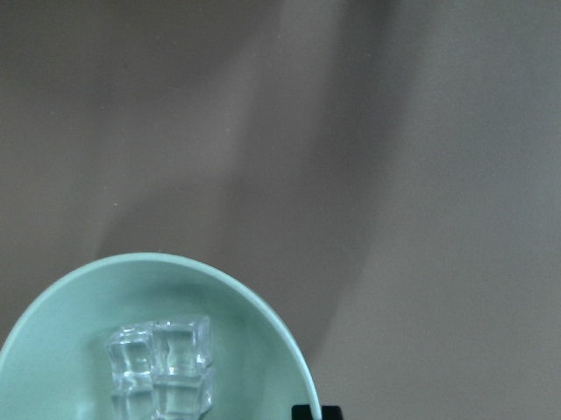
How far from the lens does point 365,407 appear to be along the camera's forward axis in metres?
0.22

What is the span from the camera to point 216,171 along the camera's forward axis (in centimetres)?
22.0

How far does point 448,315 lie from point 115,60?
22.6 centimetres

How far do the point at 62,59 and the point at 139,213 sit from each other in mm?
95

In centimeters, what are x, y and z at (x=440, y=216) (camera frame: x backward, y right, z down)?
(-21.2, 8.3, 0.4)

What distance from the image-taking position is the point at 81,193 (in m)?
0.23

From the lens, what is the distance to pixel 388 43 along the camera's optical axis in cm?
21.0

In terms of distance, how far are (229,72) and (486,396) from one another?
0.22 m

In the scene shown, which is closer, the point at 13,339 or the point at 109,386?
the point at 13,339

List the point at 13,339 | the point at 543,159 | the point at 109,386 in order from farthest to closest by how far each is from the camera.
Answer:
1. the point at 543,159
2. the point at 109,386
3. the point at 13,339

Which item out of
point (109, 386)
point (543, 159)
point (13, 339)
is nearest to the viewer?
point (13, 339)

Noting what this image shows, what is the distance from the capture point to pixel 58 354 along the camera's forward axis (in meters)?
0.17

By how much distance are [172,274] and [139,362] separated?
0.140ft

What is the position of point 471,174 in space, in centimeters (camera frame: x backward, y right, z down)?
(-21.0, 9.8, -1.8)

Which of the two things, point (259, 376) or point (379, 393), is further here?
point (379, 393)

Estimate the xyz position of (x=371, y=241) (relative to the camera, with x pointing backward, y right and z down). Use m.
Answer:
(-0.216, 0.048, 0.018)

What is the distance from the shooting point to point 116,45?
221 mm

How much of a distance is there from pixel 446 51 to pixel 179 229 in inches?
6.67

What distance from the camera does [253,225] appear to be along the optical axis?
220mm

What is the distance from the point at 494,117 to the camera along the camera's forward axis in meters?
0.21

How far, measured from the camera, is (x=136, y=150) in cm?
22.3

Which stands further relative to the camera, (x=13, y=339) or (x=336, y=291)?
(x=336, y=291)

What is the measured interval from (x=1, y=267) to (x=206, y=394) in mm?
143
